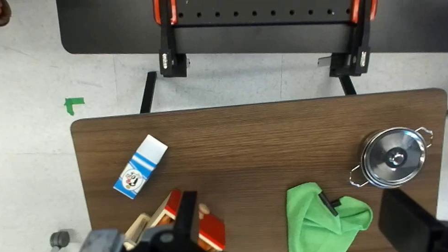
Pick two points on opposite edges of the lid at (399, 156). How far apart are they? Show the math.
Physical size ≈ 10.2 cm
Endpoints: (362, 161), (425, 153)
Size in pixels = √((425 - 362)² + (161 - 153)²) = 64 px
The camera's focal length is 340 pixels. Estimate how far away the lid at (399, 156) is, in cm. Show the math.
Depth = focal length · physical size / size in pixels = 340 · 10.2 / 64 = 54.2 cm
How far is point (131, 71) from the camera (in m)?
1.224
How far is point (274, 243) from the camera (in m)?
0.629
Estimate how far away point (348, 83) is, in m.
1.126
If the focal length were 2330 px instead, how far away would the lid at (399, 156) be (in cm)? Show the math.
Depth = focal length · physical size / size in pixels = 2330 · 10.2 / 64 = 371.3 cm
